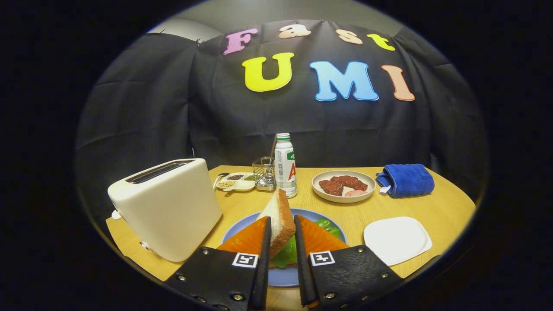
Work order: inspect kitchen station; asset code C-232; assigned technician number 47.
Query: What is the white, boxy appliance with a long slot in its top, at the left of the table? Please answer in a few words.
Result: A toaster
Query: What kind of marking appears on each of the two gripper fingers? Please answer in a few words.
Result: A black-and-white square marker
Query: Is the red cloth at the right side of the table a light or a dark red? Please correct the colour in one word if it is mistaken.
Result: Blue
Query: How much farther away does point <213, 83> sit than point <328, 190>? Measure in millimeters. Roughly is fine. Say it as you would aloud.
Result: three hundred six millimetres
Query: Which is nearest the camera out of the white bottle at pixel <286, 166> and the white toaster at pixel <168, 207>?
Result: the white toaster
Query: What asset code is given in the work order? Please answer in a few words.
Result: C-232
